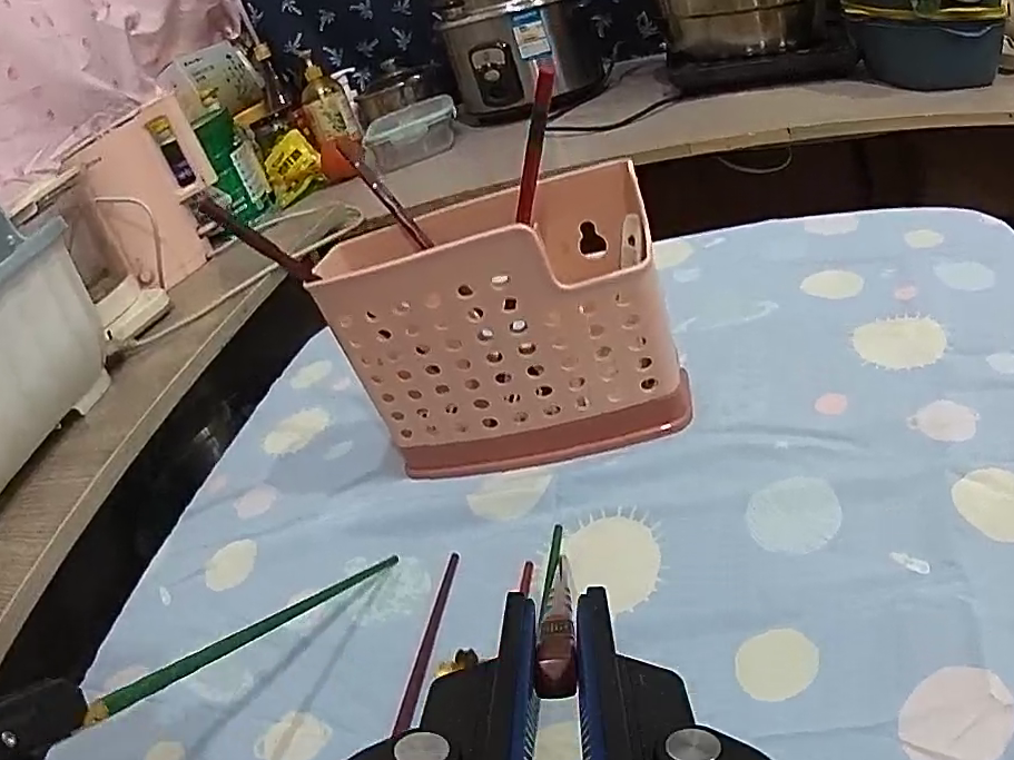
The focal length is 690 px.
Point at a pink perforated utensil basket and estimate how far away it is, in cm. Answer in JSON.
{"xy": [508, 347], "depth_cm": 36.4}
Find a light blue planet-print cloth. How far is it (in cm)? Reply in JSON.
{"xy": [928, 549], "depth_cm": 27.6}
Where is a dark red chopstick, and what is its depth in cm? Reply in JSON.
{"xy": [544, 76], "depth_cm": 27.1}
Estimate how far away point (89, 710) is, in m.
0.19
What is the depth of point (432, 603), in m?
0.35
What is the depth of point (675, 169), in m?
0.82
